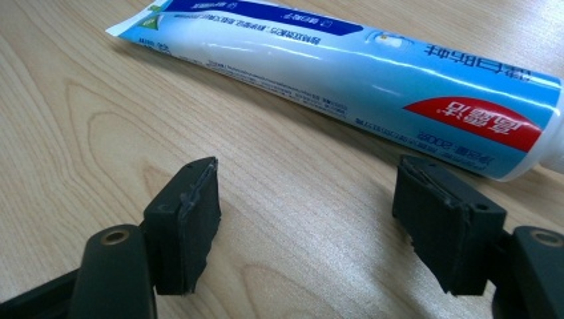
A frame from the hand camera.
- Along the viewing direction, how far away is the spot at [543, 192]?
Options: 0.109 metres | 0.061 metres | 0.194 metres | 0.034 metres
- 0.109 metres
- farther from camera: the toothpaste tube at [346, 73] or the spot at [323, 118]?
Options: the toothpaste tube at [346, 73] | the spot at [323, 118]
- the spot at [323, 118]
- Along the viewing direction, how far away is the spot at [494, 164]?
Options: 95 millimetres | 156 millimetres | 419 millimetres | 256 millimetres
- 95 millimetres
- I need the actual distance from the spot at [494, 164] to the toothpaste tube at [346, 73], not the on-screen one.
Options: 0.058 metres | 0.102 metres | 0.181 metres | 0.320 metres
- 0.058 metres
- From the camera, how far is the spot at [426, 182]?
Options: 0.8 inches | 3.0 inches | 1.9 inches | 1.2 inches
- 3.0 inches
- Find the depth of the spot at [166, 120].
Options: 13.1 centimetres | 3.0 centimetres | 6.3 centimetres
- 13.1 centimetres
